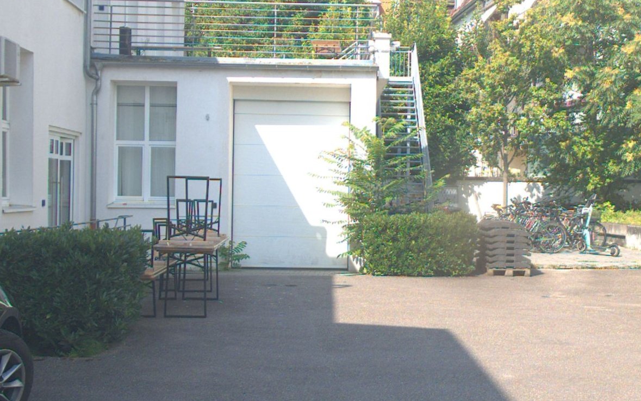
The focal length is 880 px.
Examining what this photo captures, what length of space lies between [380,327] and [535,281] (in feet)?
21.4

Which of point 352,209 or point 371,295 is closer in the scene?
point 371,295

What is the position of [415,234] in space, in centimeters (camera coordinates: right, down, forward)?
(170, 58, 1571)

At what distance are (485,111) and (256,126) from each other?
779 cm

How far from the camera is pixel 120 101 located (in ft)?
60.6

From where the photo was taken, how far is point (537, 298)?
12947 mm

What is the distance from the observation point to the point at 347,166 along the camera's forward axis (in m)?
18.4

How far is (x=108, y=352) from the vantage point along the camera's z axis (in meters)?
7.93

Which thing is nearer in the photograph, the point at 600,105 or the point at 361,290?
the point at 361,290

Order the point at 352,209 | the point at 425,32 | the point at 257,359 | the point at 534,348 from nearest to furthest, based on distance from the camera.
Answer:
the point at 257,359, the point at 534,348, the point at 352,209, the point at 425,32

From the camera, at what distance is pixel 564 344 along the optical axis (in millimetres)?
8781

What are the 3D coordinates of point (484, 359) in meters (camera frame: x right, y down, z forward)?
(1.48, 1.37, 7.87)

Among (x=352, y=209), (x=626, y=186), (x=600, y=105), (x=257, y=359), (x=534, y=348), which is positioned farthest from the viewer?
(x=626, y=186)

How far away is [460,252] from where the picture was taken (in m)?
15.9

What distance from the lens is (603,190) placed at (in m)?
26.1

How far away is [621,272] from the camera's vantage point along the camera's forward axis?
54.9ft

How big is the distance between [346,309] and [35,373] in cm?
604

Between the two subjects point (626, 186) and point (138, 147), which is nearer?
point (138, 147)

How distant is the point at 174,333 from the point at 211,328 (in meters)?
0.49

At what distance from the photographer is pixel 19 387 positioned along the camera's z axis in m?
5.35

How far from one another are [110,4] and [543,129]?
12.2 m

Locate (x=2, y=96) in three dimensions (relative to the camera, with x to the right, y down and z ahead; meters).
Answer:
(-4.66, -1.46, 13.20)

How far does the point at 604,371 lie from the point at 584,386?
719 mm
